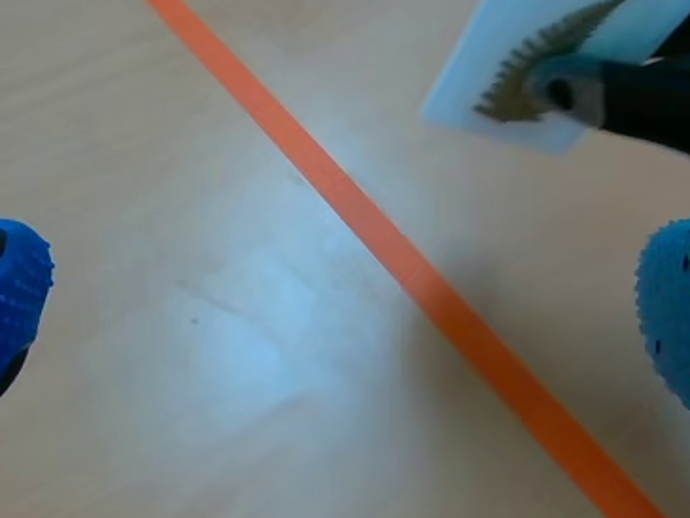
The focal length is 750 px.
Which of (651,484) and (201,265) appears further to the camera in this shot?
(201,265)

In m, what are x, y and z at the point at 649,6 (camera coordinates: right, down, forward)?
(0.097, -0.081, 0.240)

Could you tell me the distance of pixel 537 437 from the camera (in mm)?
314

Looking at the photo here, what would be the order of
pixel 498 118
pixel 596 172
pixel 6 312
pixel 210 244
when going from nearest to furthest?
pixel 6 312
pixel 498 118
pixel 210 244
pixel 596 172

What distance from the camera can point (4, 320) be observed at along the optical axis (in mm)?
97

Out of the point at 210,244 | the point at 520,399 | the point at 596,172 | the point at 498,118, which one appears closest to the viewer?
the point at 498,118

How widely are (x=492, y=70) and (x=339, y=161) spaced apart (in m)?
0.128

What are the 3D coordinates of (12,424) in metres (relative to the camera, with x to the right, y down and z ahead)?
(-0.135, 0.067, 0.295)

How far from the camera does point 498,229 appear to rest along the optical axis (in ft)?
1.211

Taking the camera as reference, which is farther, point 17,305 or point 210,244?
point 210,244

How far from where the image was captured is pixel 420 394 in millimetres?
319

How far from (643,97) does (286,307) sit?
172 millimetres

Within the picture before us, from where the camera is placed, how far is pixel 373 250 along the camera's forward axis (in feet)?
1.167

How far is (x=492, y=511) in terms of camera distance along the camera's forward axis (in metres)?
0.295

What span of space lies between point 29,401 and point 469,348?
188 millimetres

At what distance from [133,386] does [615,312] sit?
0.217 metres

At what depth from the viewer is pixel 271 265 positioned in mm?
347

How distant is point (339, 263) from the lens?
1.148 feet

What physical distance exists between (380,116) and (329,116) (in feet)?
0.091

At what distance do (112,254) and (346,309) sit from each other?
0.112m

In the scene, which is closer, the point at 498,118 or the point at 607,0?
the point at 607,0

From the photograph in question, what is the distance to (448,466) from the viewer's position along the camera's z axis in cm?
30.3

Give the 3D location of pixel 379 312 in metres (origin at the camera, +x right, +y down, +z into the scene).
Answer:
(0.015, 0.024, 0.338)
